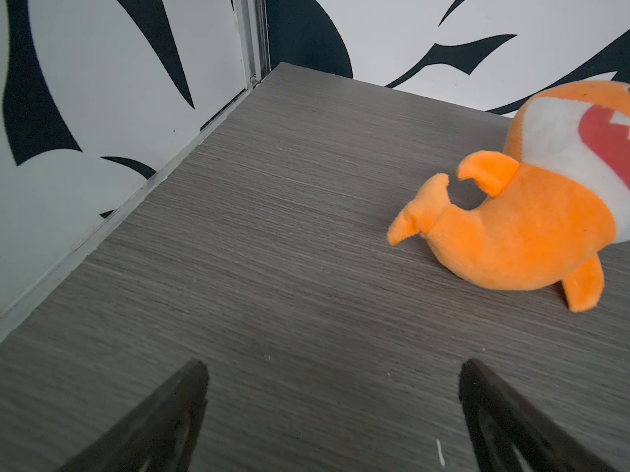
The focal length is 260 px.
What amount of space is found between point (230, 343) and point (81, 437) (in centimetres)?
7.4

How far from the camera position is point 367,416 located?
0.471 feet

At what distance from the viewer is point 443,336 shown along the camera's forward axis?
0.17m

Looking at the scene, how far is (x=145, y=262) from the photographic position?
0.642ft

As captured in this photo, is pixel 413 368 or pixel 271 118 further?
pixel 271 118

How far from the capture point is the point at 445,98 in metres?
0.39

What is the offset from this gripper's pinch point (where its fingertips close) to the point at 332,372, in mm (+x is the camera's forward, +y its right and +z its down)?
(60, 6, 26)

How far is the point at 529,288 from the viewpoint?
0.546 ft

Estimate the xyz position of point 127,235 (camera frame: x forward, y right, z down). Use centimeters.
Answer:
(20.9, -14.1, -0.1)

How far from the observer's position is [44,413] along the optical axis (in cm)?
14.4

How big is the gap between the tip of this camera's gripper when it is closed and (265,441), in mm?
70

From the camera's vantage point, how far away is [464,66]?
0.35m

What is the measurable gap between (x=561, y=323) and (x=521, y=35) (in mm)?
338

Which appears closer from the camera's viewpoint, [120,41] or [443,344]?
[443,344]

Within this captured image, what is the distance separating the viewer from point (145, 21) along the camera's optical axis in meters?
0.26

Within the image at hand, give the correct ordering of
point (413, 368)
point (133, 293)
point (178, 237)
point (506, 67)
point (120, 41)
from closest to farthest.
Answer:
point (413, 368)
point (133, 293)
point (178, 237)
point (120, 41)
point (506, 67)

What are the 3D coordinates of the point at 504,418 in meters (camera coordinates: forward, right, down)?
(0.070, 0.052, 0.046)

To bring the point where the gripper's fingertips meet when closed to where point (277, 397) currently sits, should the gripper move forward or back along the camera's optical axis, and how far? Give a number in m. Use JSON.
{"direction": "forward", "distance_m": 0.052}

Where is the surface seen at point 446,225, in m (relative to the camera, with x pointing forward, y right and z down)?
(0.158, 0.081, -0.006)

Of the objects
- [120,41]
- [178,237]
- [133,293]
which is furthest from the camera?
[120,41]

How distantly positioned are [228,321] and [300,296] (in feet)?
0.16

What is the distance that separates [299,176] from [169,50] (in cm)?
20.2

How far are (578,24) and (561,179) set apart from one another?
0.29 metres

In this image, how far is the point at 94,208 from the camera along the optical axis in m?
0.27

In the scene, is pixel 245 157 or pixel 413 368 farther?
pixel 245 157

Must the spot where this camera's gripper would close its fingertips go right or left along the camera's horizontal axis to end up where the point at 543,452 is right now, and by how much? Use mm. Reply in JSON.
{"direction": "right", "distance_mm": 46}

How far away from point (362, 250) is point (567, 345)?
5.78 inches
